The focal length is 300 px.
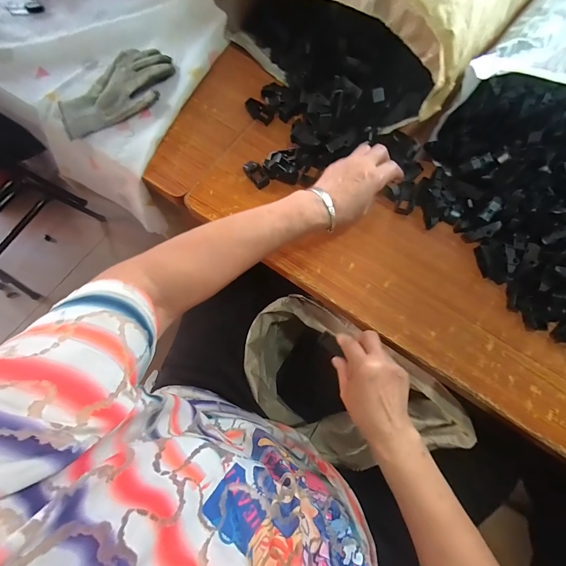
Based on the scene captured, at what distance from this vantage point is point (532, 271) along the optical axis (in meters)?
0.420

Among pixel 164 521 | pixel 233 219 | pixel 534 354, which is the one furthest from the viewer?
pixel 534 354

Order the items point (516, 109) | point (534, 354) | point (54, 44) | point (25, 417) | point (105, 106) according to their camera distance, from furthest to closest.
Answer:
1. point (54, 44)
2. point (105, 106)
3. point (516, 109)
4. point (534, 354)
5. point (25, 417)

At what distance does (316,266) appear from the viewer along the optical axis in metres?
0.453

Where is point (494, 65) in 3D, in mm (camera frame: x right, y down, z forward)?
(265, -273, 383)

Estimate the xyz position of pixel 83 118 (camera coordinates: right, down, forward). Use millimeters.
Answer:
(-324, -267, 494)

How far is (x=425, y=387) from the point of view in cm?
48.1

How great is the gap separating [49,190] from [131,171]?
0.598 meters

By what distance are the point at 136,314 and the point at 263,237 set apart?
0.516 ft

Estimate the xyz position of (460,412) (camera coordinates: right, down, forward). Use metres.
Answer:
(0.279, 0.203, 0.479)

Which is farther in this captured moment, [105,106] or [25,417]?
[105,106]

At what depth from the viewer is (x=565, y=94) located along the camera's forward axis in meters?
0.465

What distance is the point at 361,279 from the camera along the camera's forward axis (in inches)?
17.58

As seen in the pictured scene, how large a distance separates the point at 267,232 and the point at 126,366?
197 millimetres

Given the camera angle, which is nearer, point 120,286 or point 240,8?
point 120,286

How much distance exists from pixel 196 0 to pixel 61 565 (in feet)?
2.673

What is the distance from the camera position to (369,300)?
435 millimetres

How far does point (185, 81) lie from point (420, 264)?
50.5 cm

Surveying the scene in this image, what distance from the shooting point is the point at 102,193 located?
0.578 meters

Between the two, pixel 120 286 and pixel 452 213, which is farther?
pixel 452 213

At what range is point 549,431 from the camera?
1.266ft

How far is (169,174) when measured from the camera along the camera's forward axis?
49.0cm

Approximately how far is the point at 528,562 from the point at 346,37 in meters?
0.994
